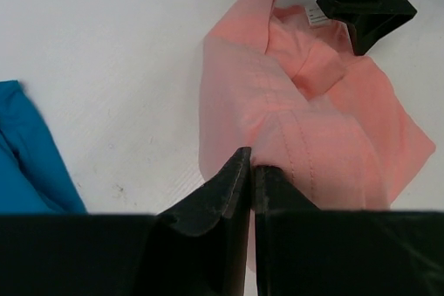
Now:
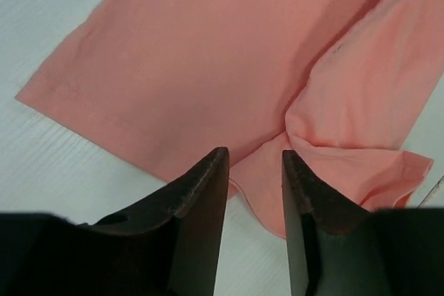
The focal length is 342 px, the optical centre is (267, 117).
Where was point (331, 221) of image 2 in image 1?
on the gripper
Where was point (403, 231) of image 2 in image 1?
on the gripper
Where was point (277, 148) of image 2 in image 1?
out of view
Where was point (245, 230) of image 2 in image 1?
out of view
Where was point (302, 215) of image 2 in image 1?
on the gripper
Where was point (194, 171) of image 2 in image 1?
on the gripper
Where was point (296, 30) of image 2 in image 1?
hidden
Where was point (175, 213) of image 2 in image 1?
on the gripper
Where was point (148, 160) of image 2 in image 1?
out of view
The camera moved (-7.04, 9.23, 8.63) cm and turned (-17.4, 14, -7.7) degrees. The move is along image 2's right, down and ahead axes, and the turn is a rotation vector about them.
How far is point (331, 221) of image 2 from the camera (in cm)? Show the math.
In image 1: it moves with the camera, so can't triangulate
Depth by eye ≈ 7.3 cm
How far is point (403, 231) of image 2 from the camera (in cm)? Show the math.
In image 1: it moves with the camera, so can't triangulate
Depth by eye ≈ 3.3 cm
